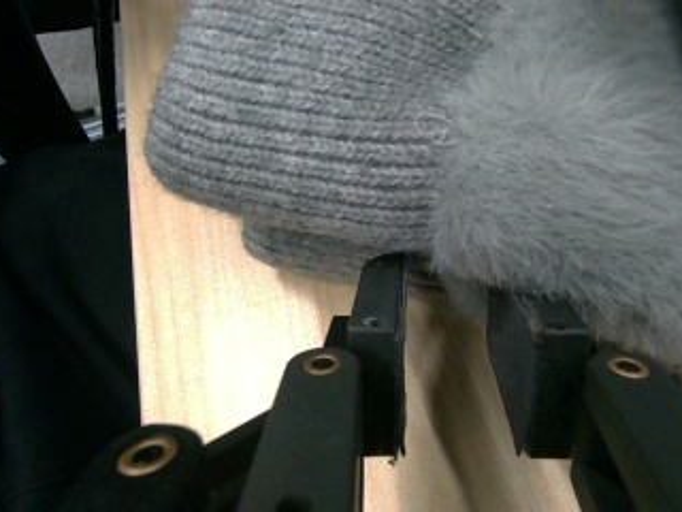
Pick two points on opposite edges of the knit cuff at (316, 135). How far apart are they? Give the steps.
Physical size ≈ 7.1 cm
Edge pixels: (150, 135), (448, 135)
Size in pixels = 448 − 150 = 298 px
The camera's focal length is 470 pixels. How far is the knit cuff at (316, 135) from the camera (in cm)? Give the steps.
Depth = focal length × physical size ÷ size in pixels = 470 × 7.1 ÷ 298 = 11.2 cm
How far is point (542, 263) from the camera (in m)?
0.080
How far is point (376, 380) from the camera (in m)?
0.074
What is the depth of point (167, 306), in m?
0.147
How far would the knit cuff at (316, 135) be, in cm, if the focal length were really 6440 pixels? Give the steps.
Depth = focal length × physical size ÷ size in pixels = 6440 × 7.1 ÷ 298 = 153.4 cm
